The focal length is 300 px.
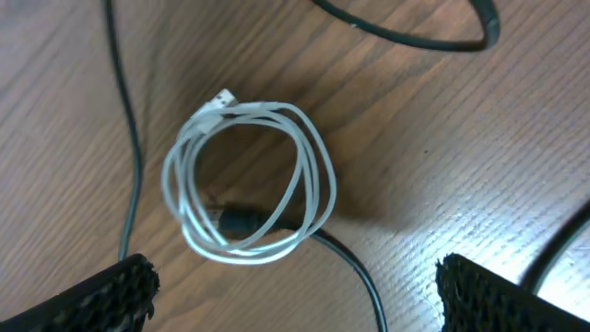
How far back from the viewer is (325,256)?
16.5cm

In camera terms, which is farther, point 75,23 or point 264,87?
point 75,23

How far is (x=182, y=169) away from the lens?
0.579 ft

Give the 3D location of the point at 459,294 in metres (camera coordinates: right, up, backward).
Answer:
(0.046, -0.036, -0.084)

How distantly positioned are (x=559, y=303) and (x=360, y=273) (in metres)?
0.09

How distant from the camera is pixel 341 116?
0.520ft

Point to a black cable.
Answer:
[372, 295]

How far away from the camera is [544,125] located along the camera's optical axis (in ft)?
0.45

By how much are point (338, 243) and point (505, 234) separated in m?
0.08

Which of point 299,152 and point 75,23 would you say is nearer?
point 299,152

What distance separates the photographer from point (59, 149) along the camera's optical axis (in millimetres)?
207

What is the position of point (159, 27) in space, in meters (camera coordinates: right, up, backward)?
(-0.085, 0.085, -0.182)

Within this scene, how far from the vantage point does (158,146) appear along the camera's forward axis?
0.19 m

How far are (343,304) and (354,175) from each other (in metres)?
0.07

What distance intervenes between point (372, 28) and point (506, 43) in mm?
62

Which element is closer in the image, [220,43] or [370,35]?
[370,35]

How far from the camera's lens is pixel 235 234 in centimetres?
17.6

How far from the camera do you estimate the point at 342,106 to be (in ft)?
0.52

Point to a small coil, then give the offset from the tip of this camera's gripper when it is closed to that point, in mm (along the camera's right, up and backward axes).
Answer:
(249, 184), offset (-27, 23, -78)
